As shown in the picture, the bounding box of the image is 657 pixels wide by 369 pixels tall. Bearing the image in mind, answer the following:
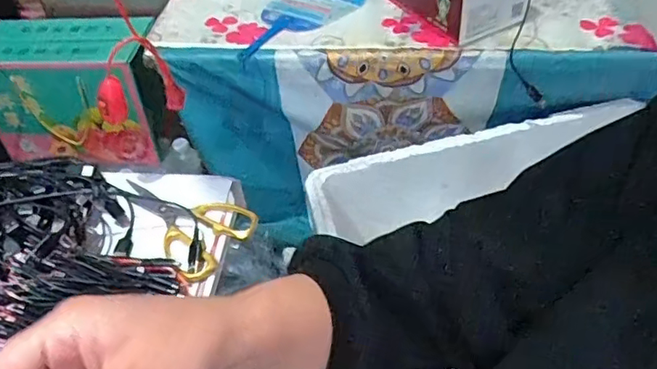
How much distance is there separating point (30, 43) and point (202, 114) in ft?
1.23

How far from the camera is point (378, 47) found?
80.4 centimetres

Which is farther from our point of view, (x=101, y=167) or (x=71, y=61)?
(x=101, y=167)

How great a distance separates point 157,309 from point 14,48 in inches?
35.88

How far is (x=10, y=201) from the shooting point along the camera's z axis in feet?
1.78

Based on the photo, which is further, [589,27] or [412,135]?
[412,135]

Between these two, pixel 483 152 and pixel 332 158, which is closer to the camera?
pixel 483 152

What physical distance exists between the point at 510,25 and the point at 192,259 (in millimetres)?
561

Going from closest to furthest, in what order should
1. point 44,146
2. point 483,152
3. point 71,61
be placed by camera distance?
1. point 483,152
2. point 71,61
3. point 44,146

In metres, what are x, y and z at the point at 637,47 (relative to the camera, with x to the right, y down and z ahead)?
(0.407, -0.181, 0.774)

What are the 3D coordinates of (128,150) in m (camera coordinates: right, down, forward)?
(-0.386, -0.066, 1.066)

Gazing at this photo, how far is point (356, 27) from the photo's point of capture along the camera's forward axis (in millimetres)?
839

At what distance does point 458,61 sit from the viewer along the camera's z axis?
2.592 ft

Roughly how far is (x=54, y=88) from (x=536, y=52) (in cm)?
79.3

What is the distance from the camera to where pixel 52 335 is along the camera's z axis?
0.822 ft

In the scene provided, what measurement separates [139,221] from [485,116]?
54.9cm

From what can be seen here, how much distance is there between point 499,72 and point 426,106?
4.90 inches

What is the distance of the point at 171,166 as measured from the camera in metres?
1.12

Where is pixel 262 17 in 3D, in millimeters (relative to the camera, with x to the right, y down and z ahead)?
(-101, -255, 861)

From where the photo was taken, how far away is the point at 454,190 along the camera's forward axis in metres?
0.91

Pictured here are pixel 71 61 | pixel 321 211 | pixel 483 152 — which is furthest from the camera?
pixel 71 61

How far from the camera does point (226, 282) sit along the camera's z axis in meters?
0.88

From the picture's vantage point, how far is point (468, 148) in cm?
85.7
